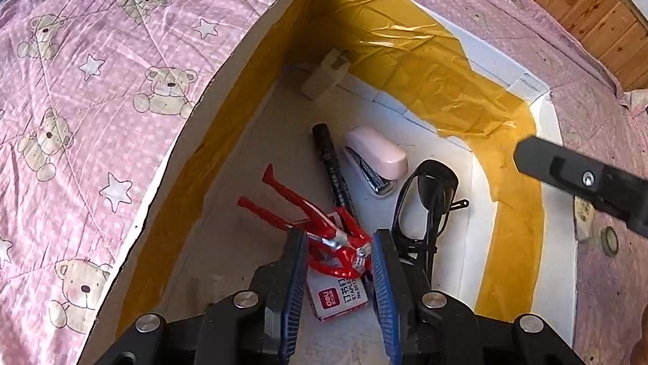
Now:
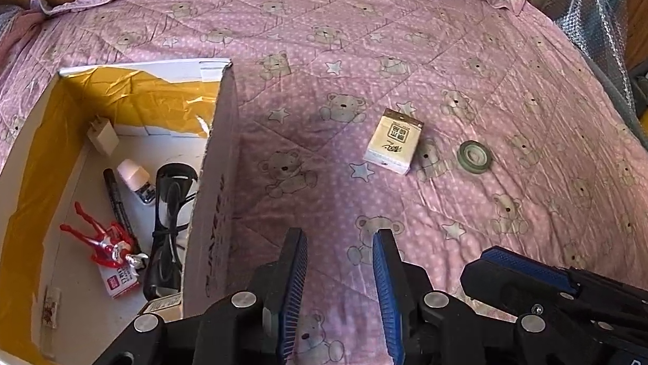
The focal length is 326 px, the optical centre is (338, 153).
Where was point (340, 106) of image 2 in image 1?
hidden
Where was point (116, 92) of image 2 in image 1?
[392, 38]
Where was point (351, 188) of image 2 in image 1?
hidden
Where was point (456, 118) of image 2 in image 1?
hidden
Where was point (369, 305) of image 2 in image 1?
hidden
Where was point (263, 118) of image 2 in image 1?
hidden
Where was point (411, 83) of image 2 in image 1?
hidden
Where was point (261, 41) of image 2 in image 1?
hidden
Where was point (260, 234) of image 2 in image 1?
hidden
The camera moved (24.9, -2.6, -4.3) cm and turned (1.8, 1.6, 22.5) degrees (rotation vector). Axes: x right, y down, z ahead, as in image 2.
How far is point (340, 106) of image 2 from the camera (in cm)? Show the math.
Match in image 1: hidden, so can't triangulate
Depth by eye ~ 43.8 cm
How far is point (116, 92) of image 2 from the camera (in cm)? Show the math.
Match in image 1: (392, 38)
Lens distortion: too large to triangulate
Depth by eye ~ 30.0 cm
